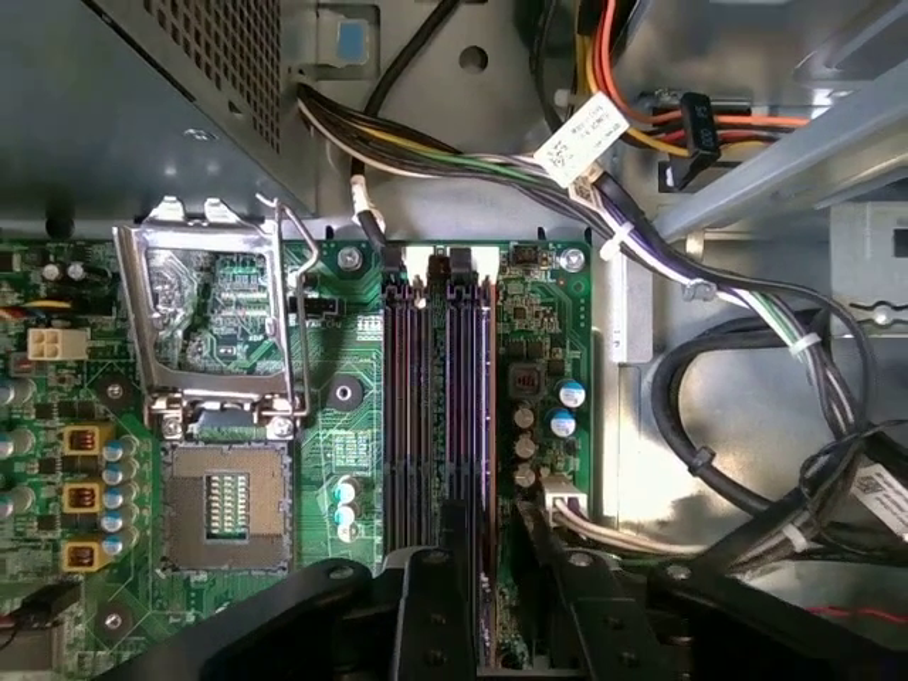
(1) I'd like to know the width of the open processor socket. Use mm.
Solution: About 40 millimetres
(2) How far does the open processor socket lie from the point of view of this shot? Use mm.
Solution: About 182 millimetres
